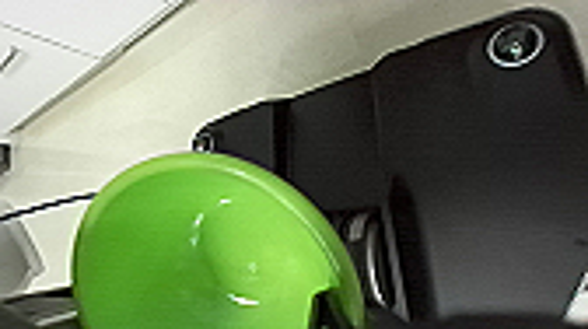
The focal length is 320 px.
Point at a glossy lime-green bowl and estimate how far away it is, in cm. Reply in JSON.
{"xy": [211, 253], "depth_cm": 16.5}
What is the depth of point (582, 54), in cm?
36.7
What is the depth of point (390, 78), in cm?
45.7
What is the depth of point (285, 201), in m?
0.133
